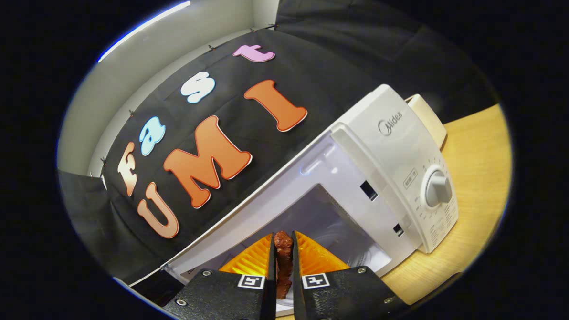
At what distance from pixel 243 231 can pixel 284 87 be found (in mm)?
642

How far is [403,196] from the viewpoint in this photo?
0.092m

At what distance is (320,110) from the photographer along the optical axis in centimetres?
57.5

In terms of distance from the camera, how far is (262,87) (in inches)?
23.17

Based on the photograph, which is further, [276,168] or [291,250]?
[276,168]

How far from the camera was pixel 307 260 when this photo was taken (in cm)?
8.2

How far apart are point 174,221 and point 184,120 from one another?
52.8 cm

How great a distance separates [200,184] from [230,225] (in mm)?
498

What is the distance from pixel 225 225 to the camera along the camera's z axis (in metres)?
0.118

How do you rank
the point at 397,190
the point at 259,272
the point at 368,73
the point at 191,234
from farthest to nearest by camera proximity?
the point at 368,73 > the point at 191,234 > the point at 397,190 > the point at 259,272

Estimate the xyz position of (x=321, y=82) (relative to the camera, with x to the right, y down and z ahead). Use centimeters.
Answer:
(17.2, -40.5, 59.2)

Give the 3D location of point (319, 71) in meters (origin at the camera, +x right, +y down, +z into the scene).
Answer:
(0.171, -0.489, 0.599)

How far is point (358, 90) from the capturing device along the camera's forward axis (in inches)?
22.90

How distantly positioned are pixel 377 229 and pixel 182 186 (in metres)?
0.662

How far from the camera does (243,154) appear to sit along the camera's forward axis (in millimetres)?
544

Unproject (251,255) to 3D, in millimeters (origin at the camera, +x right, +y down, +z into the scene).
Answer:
(-24, 80, 89)

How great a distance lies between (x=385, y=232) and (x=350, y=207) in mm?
58

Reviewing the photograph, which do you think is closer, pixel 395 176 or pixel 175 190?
pixel 395 176

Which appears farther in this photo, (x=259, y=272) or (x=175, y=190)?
(x=175, y=190)

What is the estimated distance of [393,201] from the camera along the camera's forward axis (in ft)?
0.320

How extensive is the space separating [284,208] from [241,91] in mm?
638

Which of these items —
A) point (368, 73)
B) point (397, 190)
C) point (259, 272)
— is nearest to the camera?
point (259, 272)

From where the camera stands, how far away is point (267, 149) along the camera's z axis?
551 mm
